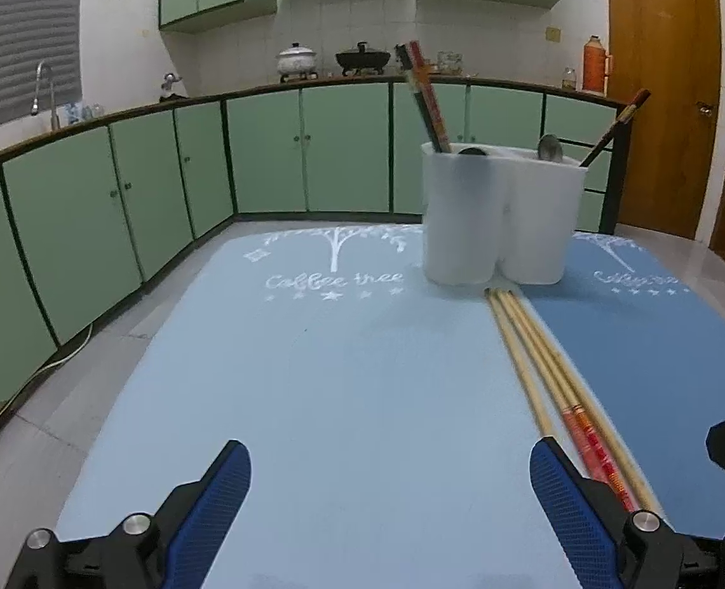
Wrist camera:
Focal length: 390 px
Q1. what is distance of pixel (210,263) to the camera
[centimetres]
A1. The camera sees pixel (210,263) at a depth of 42.4 cm.

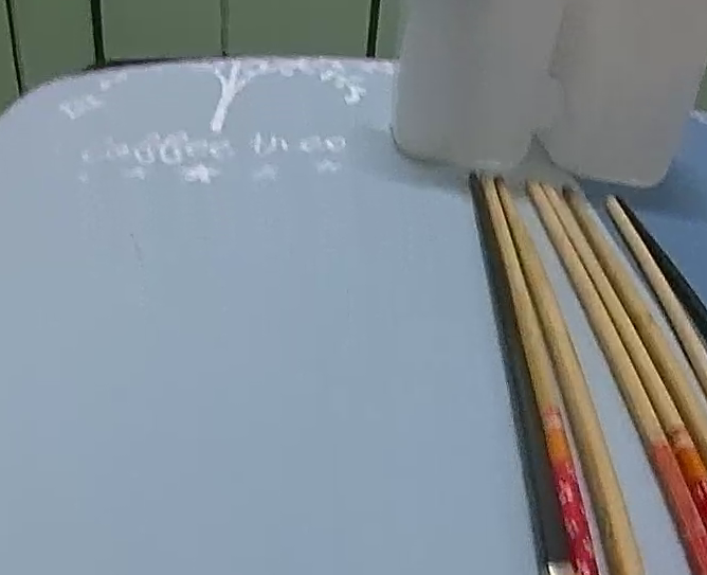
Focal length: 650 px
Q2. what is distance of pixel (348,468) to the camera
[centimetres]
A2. The camera sees pixel (348,468) at a depth of 15.7 cm.

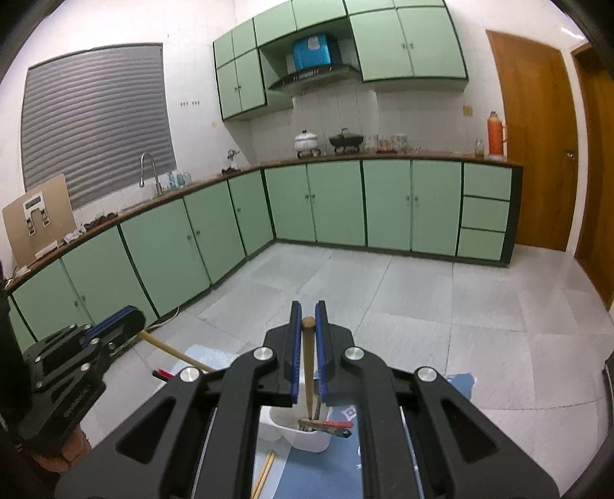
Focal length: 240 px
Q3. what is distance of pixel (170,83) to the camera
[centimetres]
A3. The camera sees pixel (170,83) at a depth of 151.9 cm.

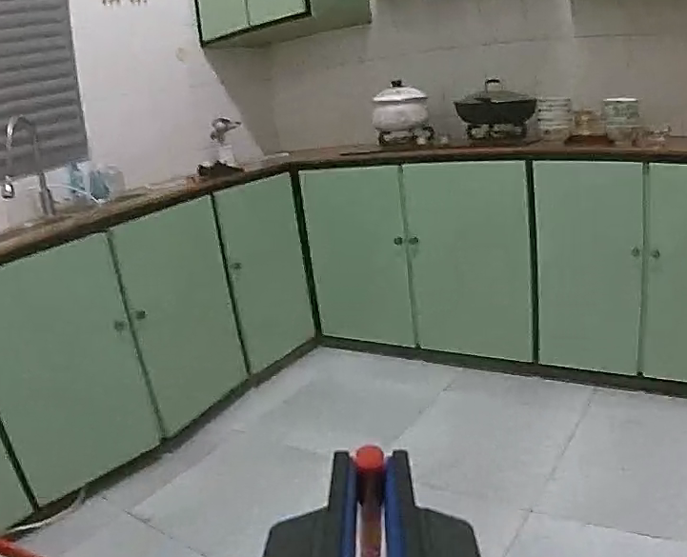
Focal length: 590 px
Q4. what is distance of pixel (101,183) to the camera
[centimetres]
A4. The camera sees pixel (101,183) at a depth of 211.5 cm.

